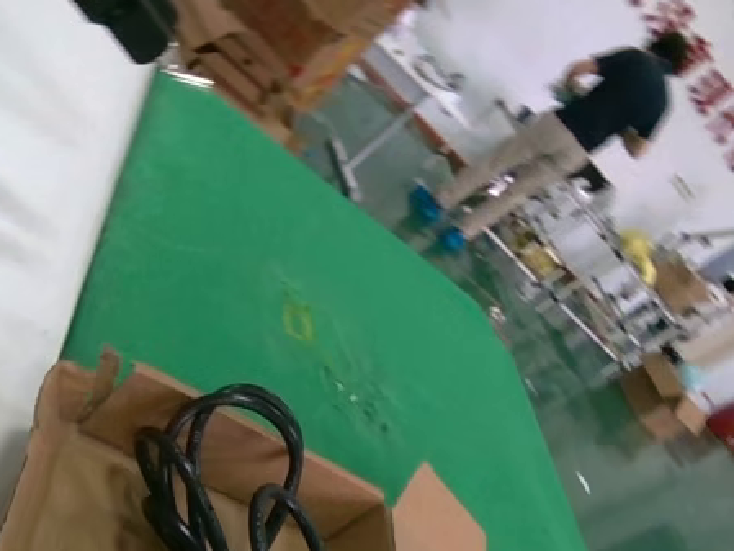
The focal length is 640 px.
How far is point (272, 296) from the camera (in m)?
0.532
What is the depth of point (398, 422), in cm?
56.3
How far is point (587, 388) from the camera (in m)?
4.442
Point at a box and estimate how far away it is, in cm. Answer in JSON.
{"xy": [667, 412], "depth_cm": 498.1}
